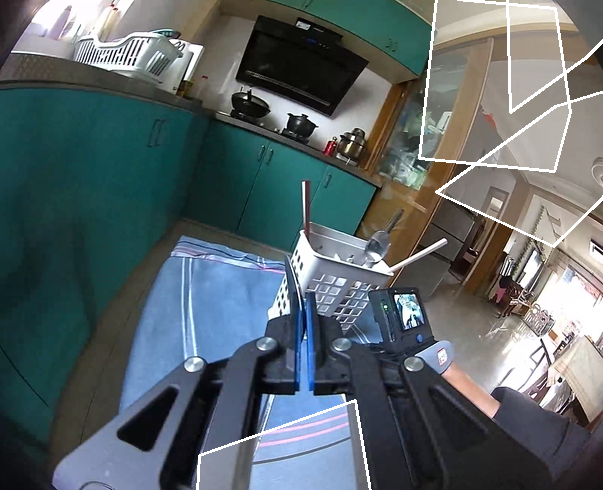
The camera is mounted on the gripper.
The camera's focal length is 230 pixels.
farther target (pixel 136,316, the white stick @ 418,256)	pixel 136,316
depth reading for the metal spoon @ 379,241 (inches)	14.1
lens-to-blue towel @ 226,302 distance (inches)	14.0
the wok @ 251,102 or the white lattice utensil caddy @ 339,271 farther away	wok
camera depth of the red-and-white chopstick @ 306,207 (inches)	12.5
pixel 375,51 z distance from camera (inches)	50.6
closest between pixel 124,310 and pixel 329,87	pixel 124,310
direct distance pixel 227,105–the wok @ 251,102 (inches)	16.3
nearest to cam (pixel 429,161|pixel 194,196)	pixel 429,161
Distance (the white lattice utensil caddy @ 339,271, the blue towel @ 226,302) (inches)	7.5
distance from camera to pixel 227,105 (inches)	63.9
